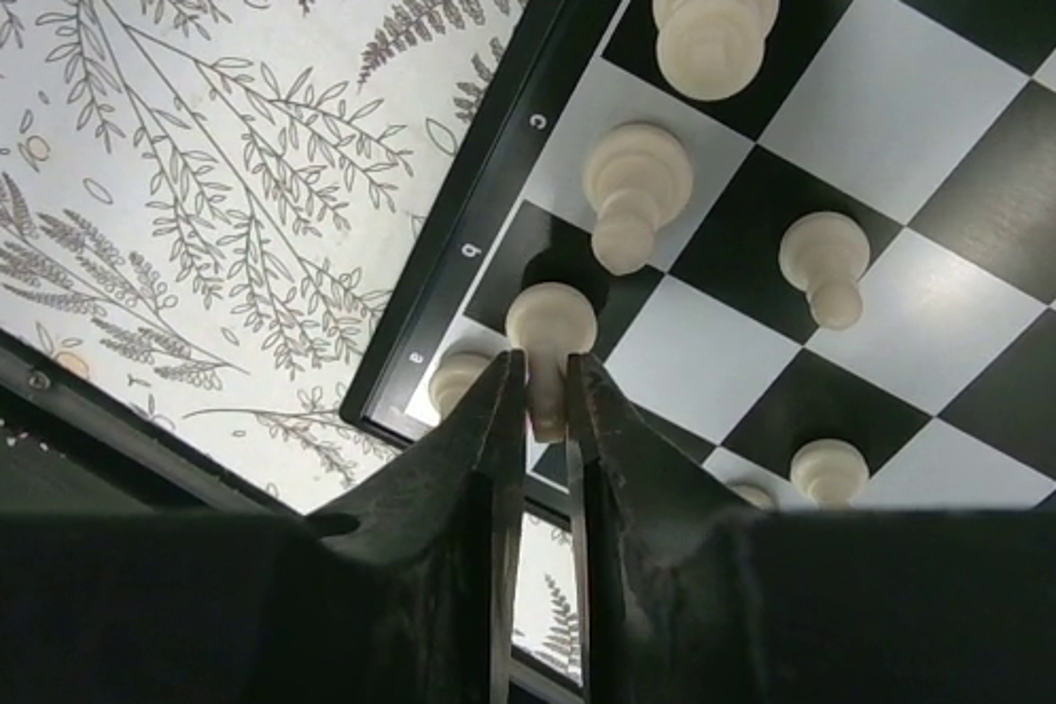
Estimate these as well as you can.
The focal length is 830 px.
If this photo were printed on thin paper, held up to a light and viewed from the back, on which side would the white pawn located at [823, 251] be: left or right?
left
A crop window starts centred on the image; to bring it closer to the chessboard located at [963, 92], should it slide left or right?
right
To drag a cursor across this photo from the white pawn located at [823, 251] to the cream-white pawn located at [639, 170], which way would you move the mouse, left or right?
left
